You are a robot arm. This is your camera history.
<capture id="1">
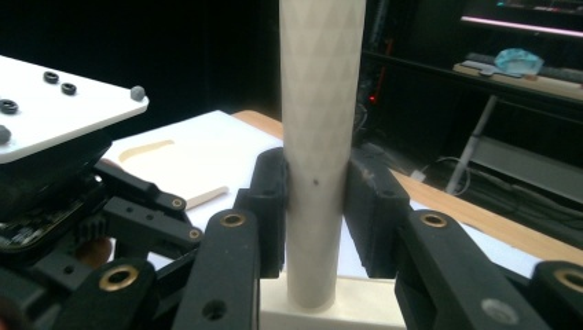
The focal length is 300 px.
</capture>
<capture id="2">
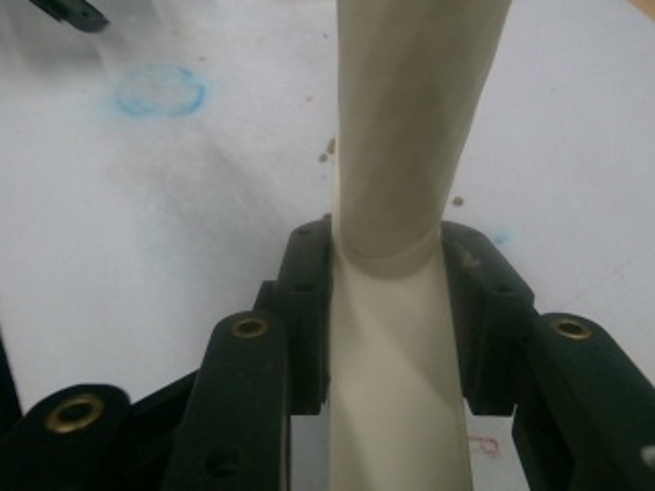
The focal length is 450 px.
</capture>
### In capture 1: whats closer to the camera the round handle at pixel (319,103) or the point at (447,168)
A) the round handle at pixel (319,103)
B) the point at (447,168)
A

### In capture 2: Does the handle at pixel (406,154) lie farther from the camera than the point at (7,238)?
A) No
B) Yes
A

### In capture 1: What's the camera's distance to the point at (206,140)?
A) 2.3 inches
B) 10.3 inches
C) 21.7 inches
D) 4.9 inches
C

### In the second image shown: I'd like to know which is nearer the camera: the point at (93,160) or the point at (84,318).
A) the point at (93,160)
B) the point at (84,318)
B

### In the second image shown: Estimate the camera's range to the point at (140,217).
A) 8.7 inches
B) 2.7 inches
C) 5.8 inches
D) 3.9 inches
A

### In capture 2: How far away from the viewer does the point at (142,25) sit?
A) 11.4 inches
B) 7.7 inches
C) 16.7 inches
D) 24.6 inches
A

